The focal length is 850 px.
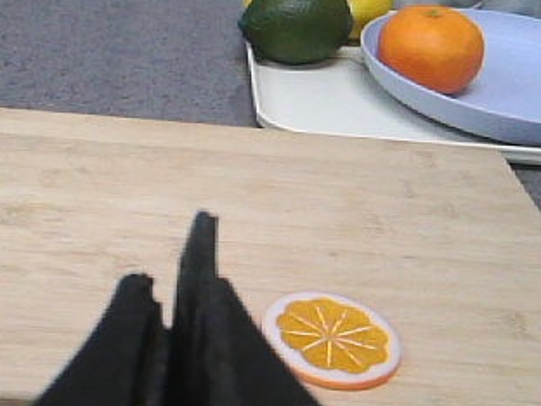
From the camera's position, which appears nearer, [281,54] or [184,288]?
[184,288]

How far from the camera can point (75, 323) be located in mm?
356

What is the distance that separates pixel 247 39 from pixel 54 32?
0.161m

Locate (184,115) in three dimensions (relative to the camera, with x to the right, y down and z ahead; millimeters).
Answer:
(-58, -60, 576)

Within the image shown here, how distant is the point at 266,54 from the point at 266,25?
0.027 m

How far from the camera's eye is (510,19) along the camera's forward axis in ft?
2.446

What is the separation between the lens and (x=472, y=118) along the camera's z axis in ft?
1.855

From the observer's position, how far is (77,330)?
353 mm

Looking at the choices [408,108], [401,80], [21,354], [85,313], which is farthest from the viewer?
[408,108]

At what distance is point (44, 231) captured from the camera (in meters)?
0.409

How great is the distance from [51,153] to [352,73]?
28.9 cm

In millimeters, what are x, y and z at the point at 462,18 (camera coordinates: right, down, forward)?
(137, -133, 623)

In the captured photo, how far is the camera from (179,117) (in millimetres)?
572

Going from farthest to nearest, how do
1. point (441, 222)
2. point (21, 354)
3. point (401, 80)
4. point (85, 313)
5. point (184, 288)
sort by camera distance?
point (401, 80) → point (441, 222) → point (85, 313) → point (21, 354) → point (184, 288)

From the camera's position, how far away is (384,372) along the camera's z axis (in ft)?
1.157

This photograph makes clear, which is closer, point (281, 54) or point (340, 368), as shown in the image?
point (340, 368)

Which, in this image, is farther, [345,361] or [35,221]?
[35,221]

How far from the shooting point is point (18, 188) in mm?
438

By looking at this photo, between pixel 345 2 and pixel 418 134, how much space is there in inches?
5.18

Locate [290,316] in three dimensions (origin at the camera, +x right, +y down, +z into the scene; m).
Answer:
(0.008, 0.049, 0.374)

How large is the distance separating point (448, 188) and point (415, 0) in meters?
0.397

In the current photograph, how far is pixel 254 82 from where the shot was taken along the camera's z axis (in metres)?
0.605

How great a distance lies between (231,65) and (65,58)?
0.131 meters
